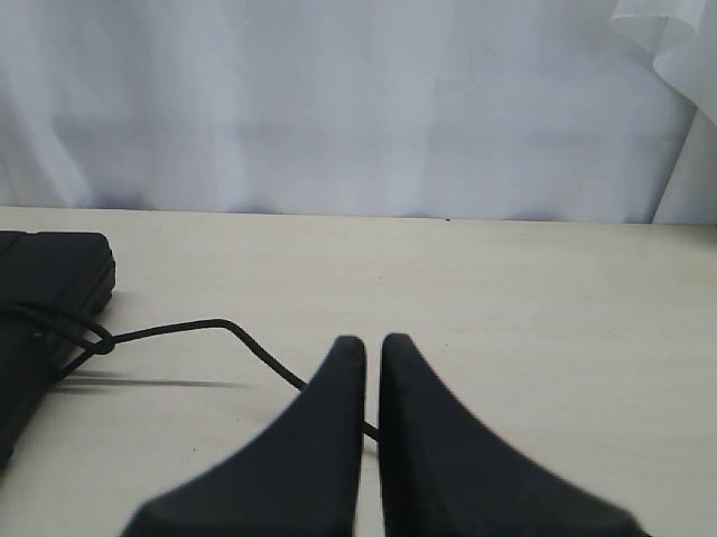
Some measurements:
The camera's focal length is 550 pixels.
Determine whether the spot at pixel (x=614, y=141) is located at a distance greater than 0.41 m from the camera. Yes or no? Yes
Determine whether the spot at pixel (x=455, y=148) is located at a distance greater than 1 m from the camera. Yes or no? No
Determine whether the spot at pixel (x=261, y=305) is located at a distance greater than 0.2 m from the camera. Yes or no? Yes
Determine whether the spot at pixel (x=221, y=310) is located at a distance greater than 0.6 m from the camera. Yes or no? No
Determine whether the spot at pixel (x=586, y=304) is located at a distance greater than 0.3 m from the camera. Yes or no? Yes
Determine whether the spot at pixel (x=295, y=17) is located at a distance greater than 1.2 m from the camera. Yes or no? No
